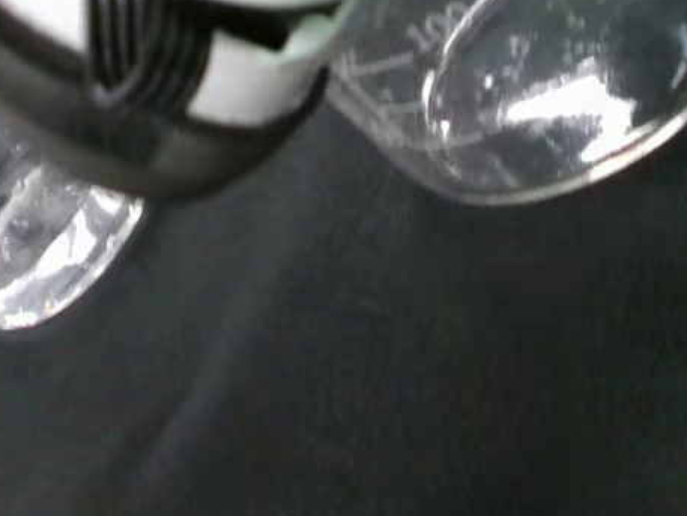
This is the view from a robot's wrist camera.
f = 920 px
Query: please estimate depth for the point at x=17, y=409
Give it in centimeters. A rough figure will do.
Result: 20 centimeters.
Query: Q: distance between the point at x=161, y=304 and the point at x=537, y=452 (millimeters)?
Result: 93 millimeters.
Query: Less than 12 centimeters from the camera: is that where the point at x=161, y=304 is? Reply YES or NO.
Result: NO.
